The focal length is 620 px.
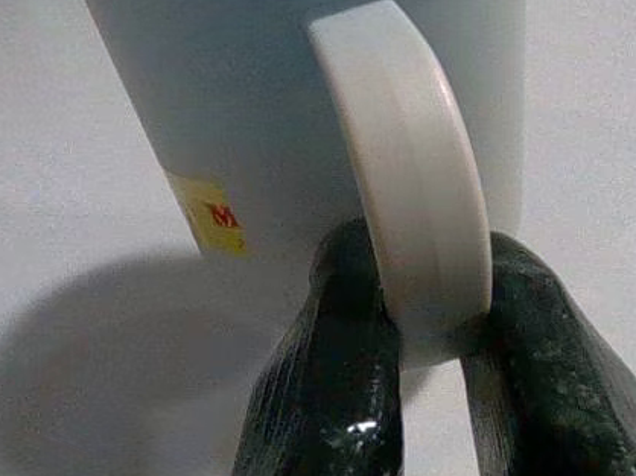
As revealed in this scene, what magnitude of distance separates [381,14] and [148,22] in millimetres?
36

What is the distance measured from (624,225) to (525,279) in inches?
4.92

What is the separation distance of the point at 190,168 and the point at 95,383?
0.243 feet

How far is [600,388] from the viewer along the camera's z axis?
0.059 metres

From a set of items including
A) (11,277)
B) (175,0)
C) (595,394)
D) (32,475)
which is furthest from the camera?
(11,277)

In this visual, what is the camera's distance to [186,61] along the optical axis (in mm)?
91

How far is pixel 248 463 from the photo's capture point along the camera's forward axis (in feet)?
0.206

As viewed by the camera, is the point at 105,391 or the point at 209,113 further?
the point at 105,391

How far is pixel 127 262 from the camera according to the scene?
189 mm

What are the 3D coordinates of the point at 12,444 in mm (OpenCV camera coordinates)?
(-67, 45, 146)

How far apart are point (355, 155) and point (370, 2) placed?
0.028 meters

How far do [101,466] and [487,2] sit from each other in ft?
0.395

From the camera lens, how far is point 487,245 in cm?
6.5

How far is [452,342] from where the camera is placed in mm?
72

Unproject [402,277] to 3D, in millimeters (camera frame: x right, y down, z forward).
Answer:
(9, 4, 66)

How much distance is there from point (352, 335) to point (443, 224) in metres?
0.015

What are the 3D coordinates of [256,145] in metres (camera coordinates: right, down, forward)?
(-0.009, -0.014, 0.097)

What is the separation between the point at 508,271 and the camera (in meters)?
0.071

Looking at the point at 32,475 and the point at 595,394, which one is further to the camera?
the point at 32,475

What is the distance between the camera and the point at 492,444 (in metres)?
0.068

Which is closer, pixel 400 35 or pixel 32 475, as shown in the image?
pixel 400 35

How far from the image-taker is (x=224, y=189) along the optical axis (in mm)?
107

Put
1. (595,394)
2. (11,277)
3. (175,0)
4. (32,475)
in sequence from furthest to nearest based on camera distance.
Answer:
(11,277) > (32,475) > (175,0) > (595,394)
